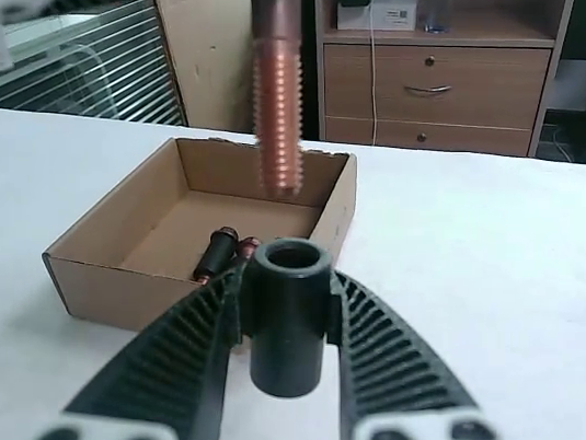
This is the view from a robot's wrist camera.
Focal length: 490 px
In terms of depth, which comes first from the camera: the matte black sleeve seen at (289, 330) or the cardboard box seen at (99, 276)?
A: the cardboard box B: the matte black sleeve
=> B
In terms of depth, which comes first from the camera: pixel (112, 172) or pixel (355, 30)?
A: pixel (112, 172) B: pixel (355, 30)
=> A
In terms of depth, which comes first from the camera: pixel (20, 81) or pixel (332, 160)?
A: pixel (332, 160) B: pixel (20, 81)
=> A
In terms of depth, which comes first from the camera: pixel (79, 258) or pixel (504, 403)?
A: pixel (504, 403) B: pixel (79, 258)
=> A
i need the depth for pixel (523, 72)
A: 148.9 centimeters B: 62.7 centimeters C: 96.7 centimeters
=> A
